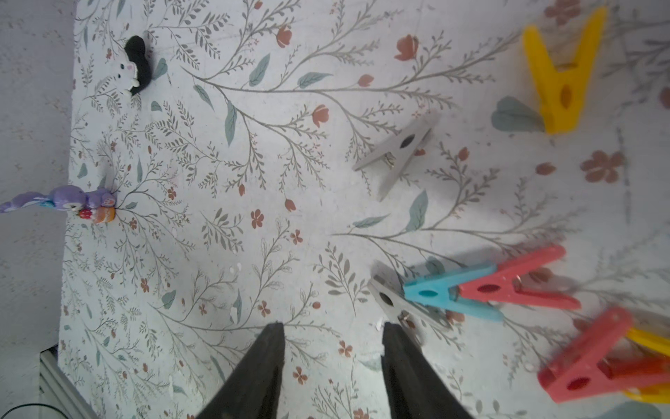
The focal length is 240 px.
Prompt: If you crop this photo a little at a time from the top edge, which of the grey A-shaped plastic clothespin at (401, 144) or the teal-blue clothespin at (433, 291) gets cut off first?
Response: the grey A-shaped plastic clothespin

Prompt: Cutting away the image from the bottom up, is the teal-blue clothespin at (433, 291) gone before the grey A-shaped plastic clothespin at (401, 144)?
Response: yes

